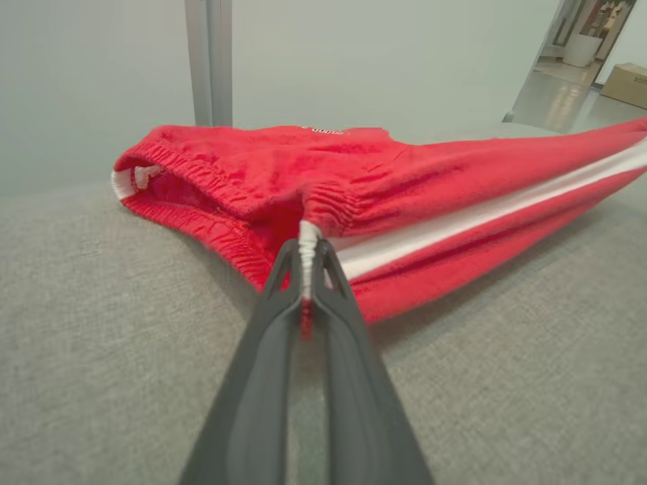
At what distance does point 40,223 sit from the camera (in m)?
0.158

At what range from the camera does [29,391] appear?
0.097 metres

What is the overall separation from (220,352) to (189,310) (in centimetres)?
2.4

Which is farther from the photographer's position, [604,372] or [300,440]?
[604,372]

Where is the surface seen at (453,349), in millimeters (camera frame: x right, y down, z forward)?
(54, 45, 143)

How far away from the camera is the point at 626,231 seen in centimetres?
25.4

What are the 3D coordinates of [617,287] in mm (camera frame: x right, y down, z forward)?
(169, 26, 197)

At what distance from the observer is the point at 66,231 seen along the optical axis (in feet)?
0.513

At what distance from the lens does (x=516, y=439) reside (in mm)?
119

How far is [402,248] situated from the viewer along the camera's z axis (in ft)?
0.462

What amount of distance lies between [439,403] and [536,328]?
0.234 feet

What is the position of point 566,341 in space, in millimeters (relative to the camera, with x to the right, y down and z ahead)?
(112, 46, 158)

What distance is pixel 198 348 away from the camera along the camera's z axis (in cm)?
12.0

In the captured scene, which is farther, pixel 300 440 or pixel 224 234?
pixel 224 234

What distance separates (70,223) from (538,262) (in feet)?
0.871

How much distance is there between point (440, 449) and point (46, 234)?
197 mm

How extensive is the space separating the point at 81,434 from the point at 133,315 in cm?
4.5

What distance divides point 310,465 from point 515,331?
0.365ft

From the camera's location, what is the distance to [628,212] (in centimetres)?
28.2

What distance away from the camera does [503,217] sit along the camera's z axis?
6.81 inches
